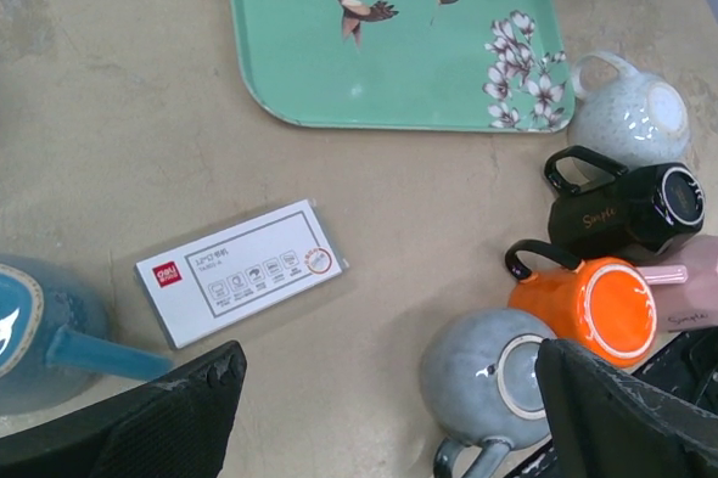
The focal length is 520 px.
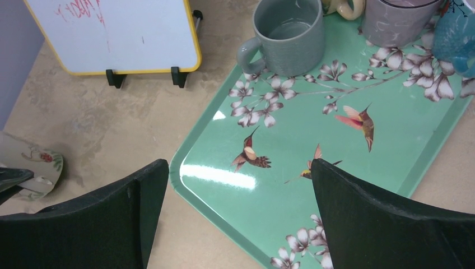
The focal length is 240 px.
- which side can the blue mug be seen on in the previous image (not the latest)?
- Left.
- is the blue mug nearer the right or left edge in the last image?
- Right.
